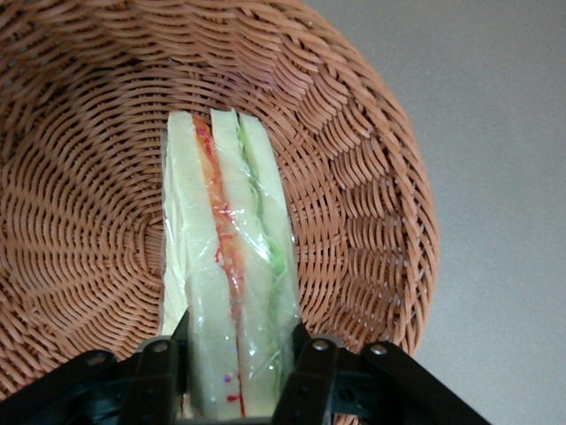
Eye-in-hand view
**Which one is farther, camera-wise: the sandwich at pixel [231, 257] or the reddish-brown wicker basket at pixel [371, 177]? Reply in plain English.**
Ranking the sandwich at pixel [231, 257] and the reddish-brown wicker basket at pixel [371, 177] by depth, the farther comes out as the reddish-brown wicker basket.

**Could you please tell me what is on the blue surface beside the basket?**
The surface is grey, and looks empty.

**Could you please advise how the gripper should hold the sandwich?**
Please grip it gently by its sides so the soft bread isn't squashed.

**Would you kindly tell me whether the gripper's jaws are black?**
Yes, the gripper's jaws are black.

